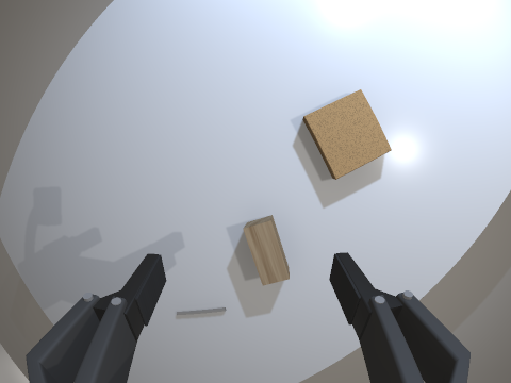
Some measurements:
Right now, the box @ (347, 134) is twenty-two centimetres from the gripper tips.
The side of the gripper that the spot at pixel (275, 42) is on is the right.
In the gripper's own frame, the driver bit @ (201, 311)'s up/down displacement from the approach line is twenty centimetres down.
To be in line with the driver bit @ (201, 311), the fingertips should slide seven centimetres to the left.
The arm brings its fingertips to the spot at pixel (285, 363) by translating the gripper six centimetres to the right, thirty centimetres down and twelve centimetres forward.
